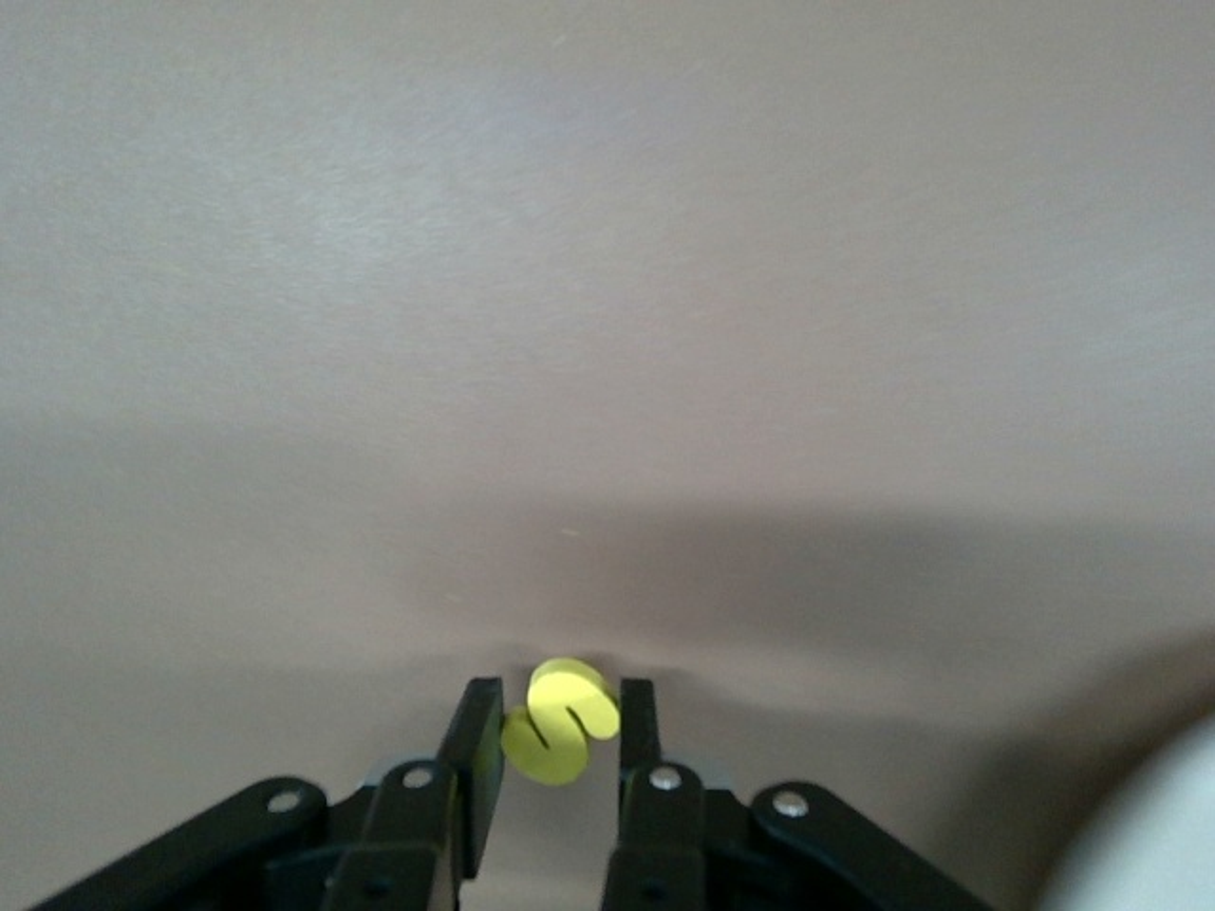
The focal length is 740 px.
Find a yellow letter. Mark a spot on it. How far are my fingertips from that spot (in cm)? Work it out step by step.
Where the fingertips would meet: pixel (563, 725), depth ≈ 16.4 cm
Yellow letter: pixel (572, 703), depth ≈ 15.1 cm
Ahead = object depth − fingertip depth = 15.1 − 16.4 = -1.3 cm
Right of the fingertips ≈ 0.3 cm
Down from the fingertips ≈ -0.9 cm
Total distance = √(ahead² + right² + down²) = √((-1.3)² + 0.3² + (-0.9)²) = 1.6 cm
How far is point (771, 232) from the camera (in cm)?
16.9
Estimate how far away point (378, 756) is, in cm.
18.3
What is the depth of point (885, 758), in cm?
17.9
